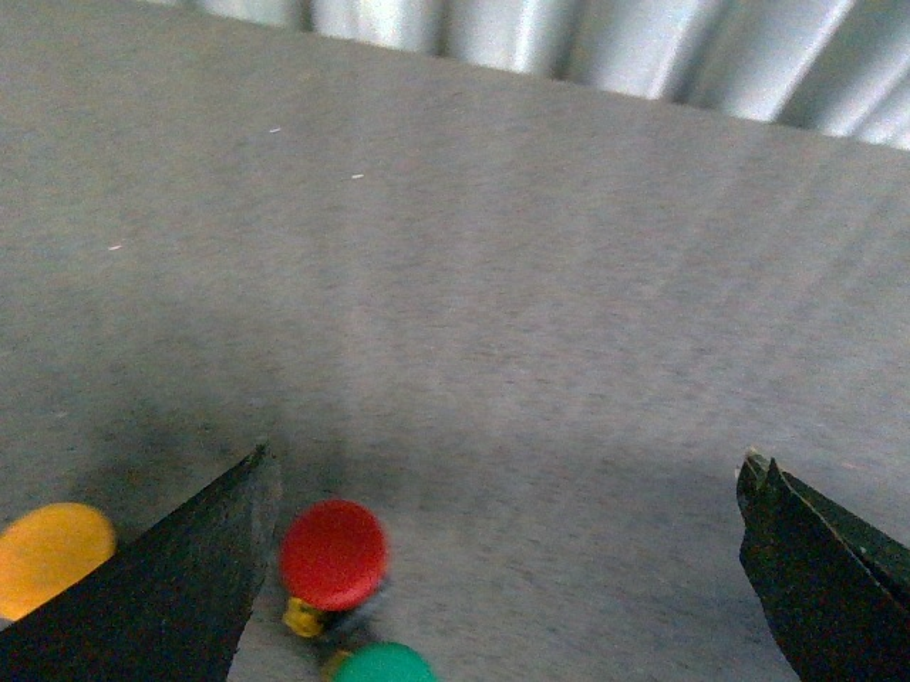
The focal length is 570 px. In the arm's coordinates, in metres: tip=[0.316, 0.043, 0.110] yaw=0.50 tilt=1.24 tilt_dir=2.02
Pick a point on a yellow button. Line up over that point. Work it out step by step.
Yellow button: pixel (53, 553)
Where the gripper would land: (416, 655)
Offset right in the picture ≈ -0.125 m
Offset up in the picture ≈ 0.020 m
Picture right, in the arm's axes = (cos(yaw), sin(yaw)) = (cos(0.50), sin(0.50)) = (0.878, 0.479)
Picture up, in the arm's axes = (-sin(yaw), cos(yaw)) = (-0.479, 0.878)
Move = offset right · picture right + offset up · picture up = -0.125 · (0.878, 0.479) + 0.020 · (-0.479, 0.878) = (-0.119, -0.042) m
New position = tip + move = (0.316, 0.043) + (-0.119, -0.042) = (0.197, 0.001) m
Distance to move = √((-0.119)² + (-0.042)²) = 0.126 m
Already lined up (within 0.02 m)? 0.126 ≥ 0.02, so no
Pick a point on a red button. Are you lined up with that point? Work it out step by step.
Red button: pixel (332, 553)
Where the gripper would land: (416, 655)
Offset right in the picture ≈ -0.034 m
Offset up in the picture ≈ 0.024 m
Picture right, in the arm's axes = (cos(yaw), sin(yaw)) = (cos(0.50), sin(0.50)) = (0.878, 0.479)
Picture up, in the arm's axes = (-sin(yaw), cos(yaw)) = (-0.479, 0.878)
Move = offset right · picture right + offset up · picture up = -0.034 · (0.878, 0.479) + 0.024 · (-0.479, 0.878) = (-0.041, 0.005) m
New position = tip + move = (0.316, 0.043) + (-0.041, 0.005) = (0.275, 0.048) m
Distance to move = √((-0.041)² + 0.005²) = 0.041 m
Lined up (within 0.02 m)? 0.041 ≥ 0.02, so no
